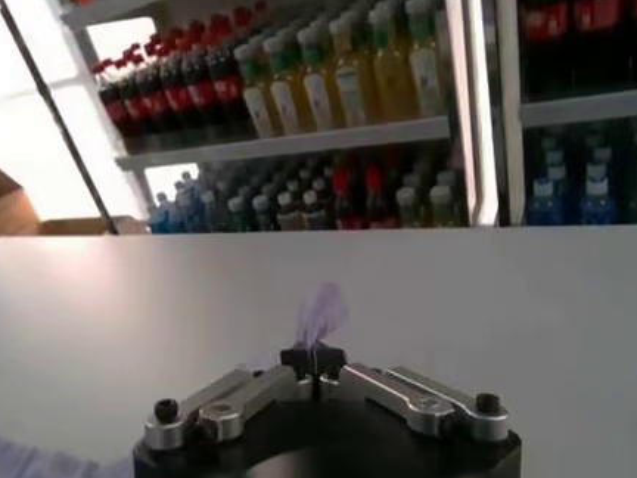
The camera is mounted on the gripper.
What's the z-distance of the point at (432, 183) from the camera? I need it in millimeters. Approximately 1046 millimeters.
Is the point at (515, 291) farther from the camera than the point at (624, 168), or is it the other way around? The point at (624, 168) lies farther out.
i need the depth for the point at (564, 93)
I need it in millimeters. Depth: 799 millimeters.
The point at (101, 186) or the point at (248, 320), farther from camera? The farther one is the point at (101, 186).
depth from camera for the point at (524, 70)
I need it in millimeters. I'd say 804 millimeters.
